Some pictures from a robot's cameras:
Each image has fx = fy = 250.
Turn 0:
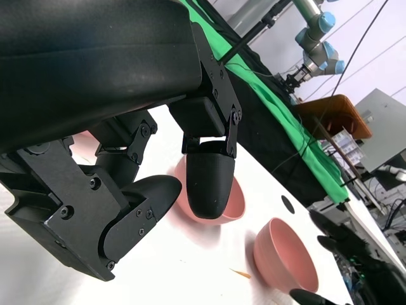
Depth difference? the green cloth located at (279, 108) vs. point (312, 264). About 55.6 cm
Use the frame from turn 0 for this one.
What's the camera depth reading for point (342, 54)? About 177.5 cm
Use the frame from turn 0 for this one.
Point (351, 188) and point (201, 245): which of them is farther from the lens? Point (351, 188)
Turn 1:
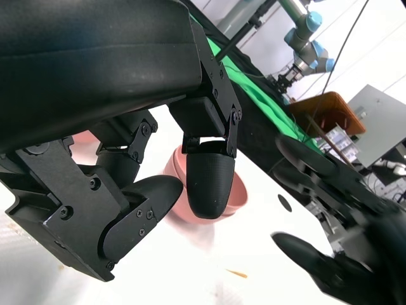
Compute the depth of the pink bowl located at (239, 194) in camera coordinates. About 38.2 cm
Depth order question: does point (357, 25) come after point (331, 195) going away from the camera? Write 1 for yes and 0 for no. 1
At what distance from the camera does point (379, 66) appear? About 184.1 cm
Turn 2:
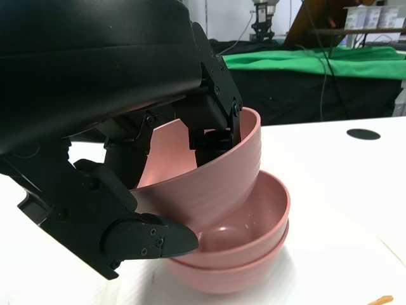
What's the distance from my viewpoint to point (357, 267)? About 22.3 cm
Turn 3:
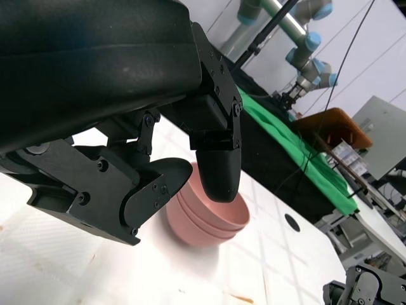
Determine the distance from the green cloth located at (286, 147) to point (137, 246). About 74.3 cm
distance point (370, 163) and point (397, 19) About 108.4 cm
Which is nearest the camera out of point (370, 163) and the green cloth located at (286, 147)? The green cloth located at (286, 147)
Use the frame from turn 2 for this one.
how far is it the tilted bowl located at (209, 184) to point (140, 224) About 4.0 cm
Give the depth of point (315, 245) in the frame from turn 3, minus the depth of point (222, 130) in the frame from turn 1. 54.3 cm
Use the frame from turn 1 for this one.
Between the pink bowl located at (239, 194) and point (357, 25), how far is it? About 192.7 cm
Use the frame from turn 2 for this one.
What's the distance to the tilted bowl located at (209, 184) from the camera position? About 13.0 cm
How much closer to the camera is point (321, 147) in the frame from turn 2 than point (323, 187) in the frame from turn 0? 58.0 cm
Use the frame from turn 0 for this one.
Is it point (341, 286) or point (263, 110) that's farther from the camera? Point (263, 110)
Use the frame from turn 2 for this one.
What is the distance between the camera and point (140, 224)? About 10.7 cm
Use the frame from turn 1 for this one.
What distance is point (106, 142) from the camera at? About 14.2 cm
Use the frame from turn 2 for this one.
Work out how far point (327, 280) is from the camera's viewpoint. About 21.3 cm
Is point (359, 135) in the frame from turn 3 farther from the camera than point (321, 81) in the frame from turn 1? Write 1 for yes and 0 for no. 0
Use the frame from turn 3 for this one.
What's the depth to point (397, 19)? About 169.9 cm
